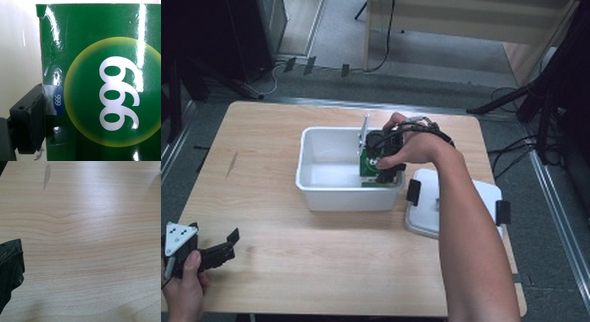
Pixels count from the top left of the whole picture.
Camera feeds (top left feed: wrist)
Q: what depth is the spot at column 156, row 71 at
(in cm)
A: 6.6 cm
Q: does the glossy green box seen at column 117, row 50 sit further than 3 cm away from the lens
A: yes
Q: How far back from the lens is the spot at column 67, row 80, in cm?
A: 7.3 cm
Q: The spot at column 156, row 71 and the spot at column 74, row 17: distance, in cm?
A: 4.6 cm
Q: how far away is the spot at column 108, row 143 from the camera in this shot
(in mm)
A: 74 mm
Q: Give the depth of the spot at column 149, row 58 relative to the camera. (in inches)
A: 2.6 in
